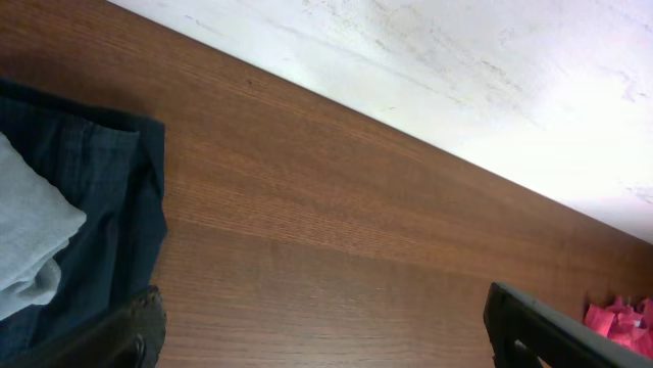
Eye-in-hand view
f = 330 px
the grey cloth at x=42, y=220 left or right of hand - left
